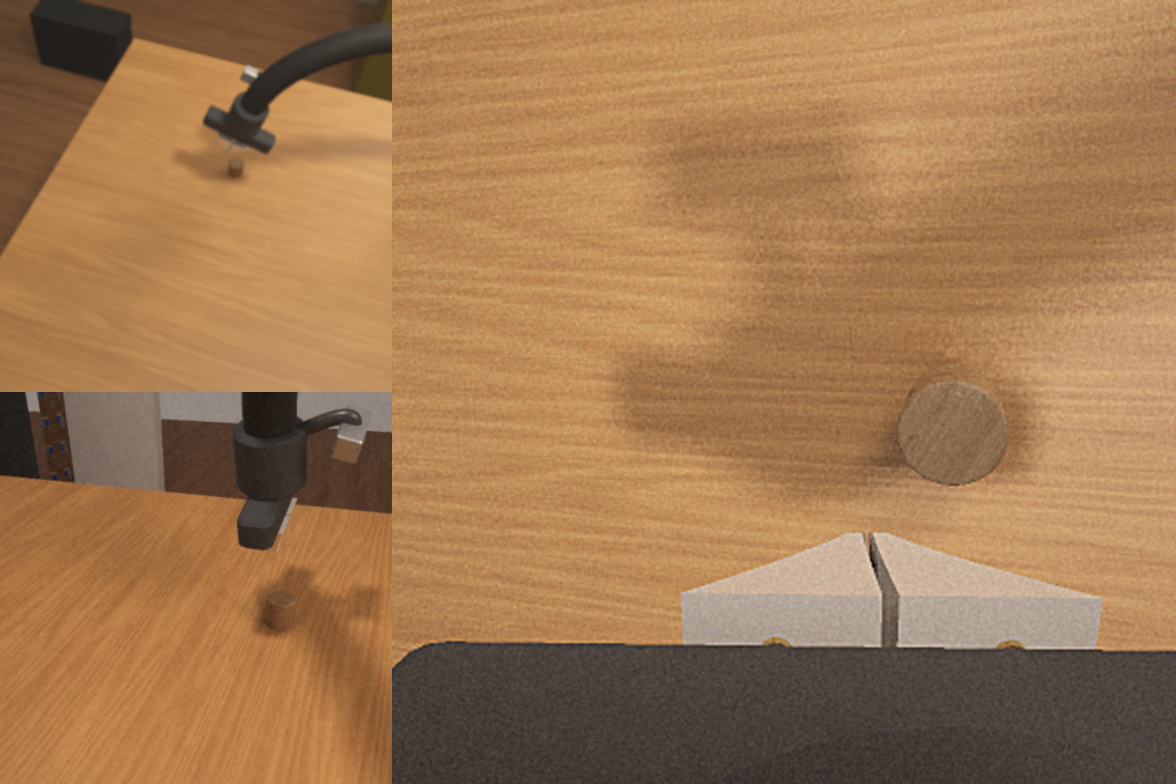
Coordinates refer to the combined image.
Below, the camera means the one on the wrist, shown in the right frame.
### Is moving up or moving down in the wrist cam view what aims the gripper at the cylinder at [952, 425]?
Up.

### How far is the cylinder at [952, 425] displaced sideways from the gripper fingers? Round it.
Right by 3cm.

